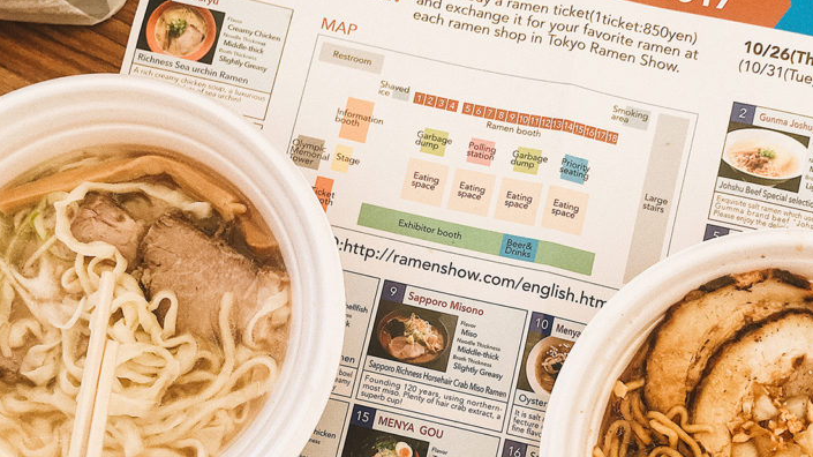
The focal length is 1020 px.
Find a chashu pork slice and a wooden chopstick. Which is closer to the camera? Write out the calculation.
Chashu pork slice: pixel (719, 327), depth ≈ 33.0 cm
Wooden chopstick: pixel (78, 446), depth ≈ 29.1 cm
Compare the depths: 29.1 < 33.0
Answer: wooden chopstick
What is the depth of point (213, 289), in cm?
34.5
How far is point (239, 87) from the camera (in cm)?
37.3
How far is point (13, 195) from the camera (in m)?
0.336
